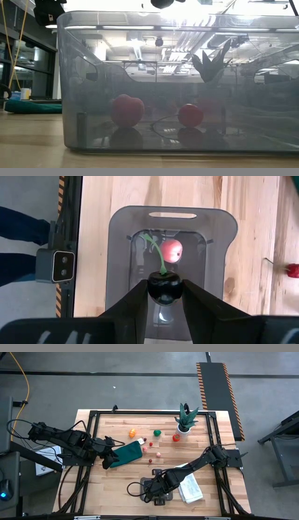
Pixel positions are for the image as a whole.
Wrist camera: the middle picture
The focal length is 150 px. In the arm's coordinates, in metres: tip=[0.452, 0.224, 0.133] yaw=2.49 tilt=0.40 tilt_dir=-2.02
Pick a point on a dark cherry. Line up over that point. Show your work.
Dark cherry: pixel (165, 287)
Going straight down, the gripper lands at: (167, 285)
Gap right in the image ≈ -0.001 m
Gap up in the image ≈ 0.000 m
Image right, in the arm's axes = (cos(yaw), sin(yaw)) = (cos(2.49), sin(2.49)) = (-0.795, 0.606)
Image up, in the arm's axes = (-sin(yaw), cos(yaw)) = (-0.606, -0.795)
Move = gap right × image right + gap up × image up = -0.001 × (-0.795, 0.606) + 0.000 × (-0.606, -0.795) = (0.001, -0.001) m
Goal = tip + move = (0.452, 0.224) + (0.001, -0.001) = (0.453, 0.223) m
Distance to move = √(0.001² + (-0.001)²) = 0.001 m
Already lined up (within 0.02 m)? 0.001 < 0.02, so yes
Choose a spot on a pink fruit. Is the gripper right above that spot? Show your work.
Pink fruit: pixel (171, 250)
Going straight down, the gripper lands at: (167, 285)
Gap right in the image ≈ 0.008 m
Gap up in the image ≈ 0.035 m
Image right, in the arm's axes = (cos(yaw), sin(yaw)) = (cos(2.49), sin(2.49)) = (-0.795, 0.606)
Image up, in the arm's axes = (-sin(yaw), cos(yaw)) = (-0.606, -0.795)
Move = gap right × image right + gap up × image up = 0.008 × (-0.795, 0.606) + 0.035 × (-0.606, -0.795) = (-0.028, -0.023) m
Goal = tip + move = (0.452, 0.224) + (-0.028, -0.023) = (0.424, 0.201) m
Distance to move = √((-0.028)² + (-0.023)²) = 0.036 m
Lined up (within 0.02 m)? 0.036 ≥ 0.02, so no
